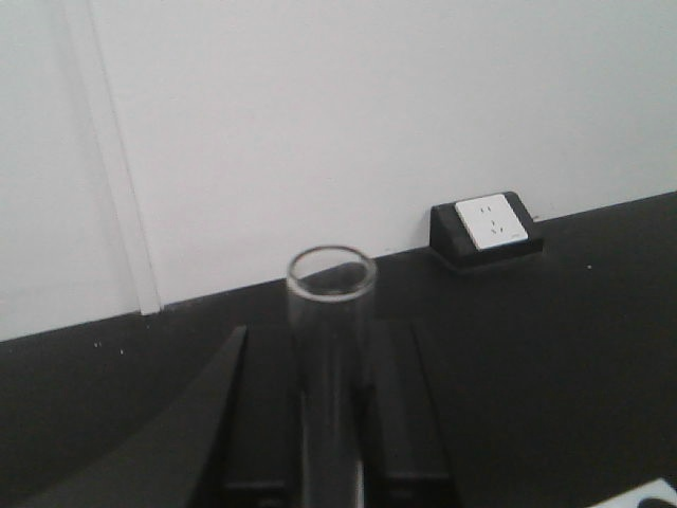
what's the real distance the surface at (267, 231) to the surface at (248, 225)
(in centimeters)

2.9 centimeters.

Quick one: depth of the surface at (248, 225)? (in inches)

28.4 inches.

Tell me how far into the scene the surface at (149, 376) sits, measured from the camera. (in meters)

0.593 meters.

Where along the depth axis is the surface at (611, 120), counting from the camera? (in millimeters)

861 millimeters.

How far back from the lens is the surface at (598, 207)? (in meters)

0.929 meters.

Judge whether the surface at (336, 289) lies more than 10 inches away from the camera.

No.

